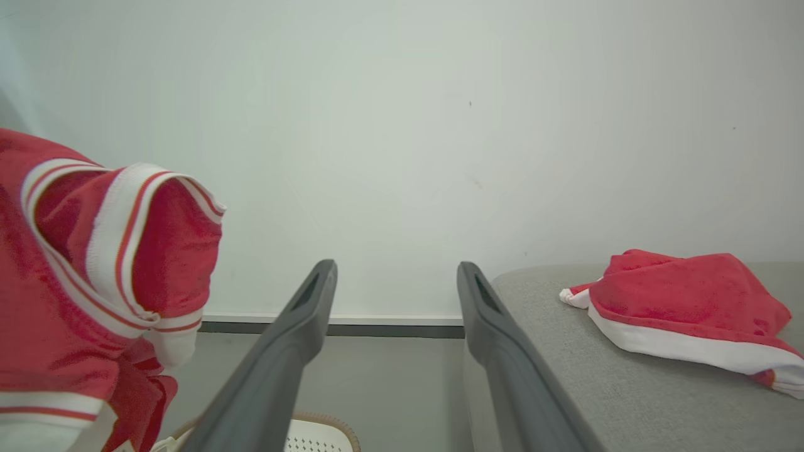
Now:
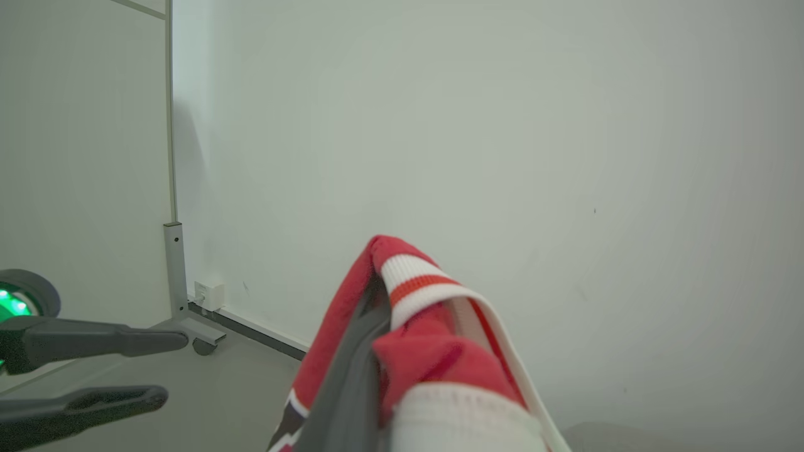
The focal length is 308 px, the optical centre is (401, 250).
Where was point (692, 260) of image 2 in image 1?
[550, 127]
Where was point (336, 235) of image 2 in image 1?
[229, 189]
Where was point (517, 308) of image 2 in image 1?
[424, 210]
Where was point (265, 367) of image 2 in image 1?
[198, 351]
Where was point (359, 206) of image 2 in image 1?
[245, 151]
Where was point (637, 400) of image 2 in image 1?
[535, 258]
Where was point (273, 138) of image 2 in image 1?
[119, 97]
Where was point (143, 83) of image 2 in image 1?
out of view
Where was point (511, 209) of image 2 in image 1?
[396, 116]
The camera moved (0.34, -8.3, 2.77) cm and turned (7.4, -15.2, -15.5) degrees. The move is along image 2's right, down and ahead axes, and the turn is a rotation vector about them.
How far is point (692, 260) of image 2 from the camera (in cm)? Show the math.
In image 1: (550, 127)
Lens distortion: too large to triangulate
Depth: about 50.7 cm
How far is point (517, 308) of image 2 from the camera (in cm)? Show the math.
In image 1: (424, 210)
Lens distortion: small
Without the rotation = (424, 210) rotated by (-7.4, 15.2, 15.5) degrees = (514, 268)
Shift in y = 268 - 308 = -40 px
Pixels from centre = 268 - 250 = 18 px
Depth = (focal length * move down - pixels from centre * move ahead) / shift = (308 * (-8.3) - 18 * 2.77) / (-40) = (-2556.4 - 49.86) / (-40) = -2606.26 / (-40) = 65.2 cm
